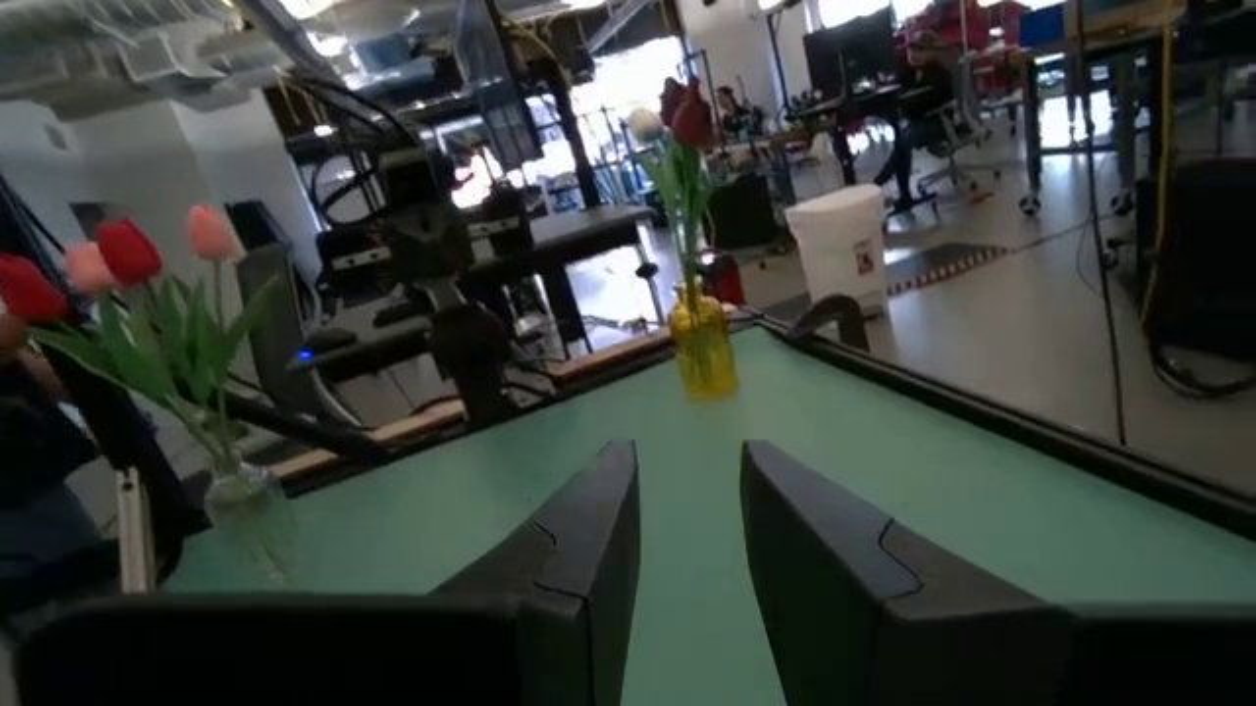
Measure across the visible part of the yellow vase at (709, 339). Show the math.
Physical span ≈ 6.0 cm
Edge pixels: (675, 347), (729, 336)
Span in the image = √((729 - 675)² + (347 - 336)²) = 55 px
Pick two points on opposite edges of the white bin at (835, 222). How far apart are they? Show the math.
Physical span ≈ 38.7 cm
Edge pixels: (799, 252), (881, 249)
Span in the image = √((881 - 799)² + (252 - 249)²) = 82 px
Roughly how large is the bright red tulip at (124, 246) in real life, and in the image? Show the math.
Physical span ≈ 4.6 cm
Edge pixels: (111, 223), (145, 280)
Span in the image = √((145 - 111)² + (280 - 223)²) = 66 px
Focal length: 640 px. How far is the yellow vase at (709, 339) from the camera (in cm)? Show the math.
Distance from the camera = focal length · physical span / span in the image = 640 · 6.0 / 55 = 69.8 cm
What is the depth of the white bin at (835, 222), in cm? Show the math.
Distance from the camera = focal length · physical span / span in the image = 640 · 38.7 / 82 = 302.0 cm
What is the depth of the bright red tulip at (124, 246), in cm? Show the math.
Distance from the camera = focal length · physical span / span in the image = 640 · 4.6 / 66 = 44.6 cm
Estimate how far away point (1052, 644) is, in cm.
3.7
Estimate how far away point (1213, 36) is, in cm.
229.1
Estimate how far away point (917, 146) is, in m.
4.917
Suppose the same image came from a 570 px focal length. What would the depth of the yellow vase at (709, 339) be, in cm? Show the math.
Distance from the camera = focal length · physical span / span in the image = 570 · 6.0 / 55 = 62.2 cm
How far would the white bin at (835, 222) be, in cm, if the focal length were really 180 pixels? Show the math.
Distance from the camera = focal length · physical span / span in the image = 180 · 38.7 / 82 = 85.0 cm
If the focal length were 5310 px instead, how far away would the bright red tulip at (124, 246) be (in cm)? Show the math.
Distance from the camera = focal length · physical span / span in the image = 5310 · 4.6 / 66 = 370.1 cm
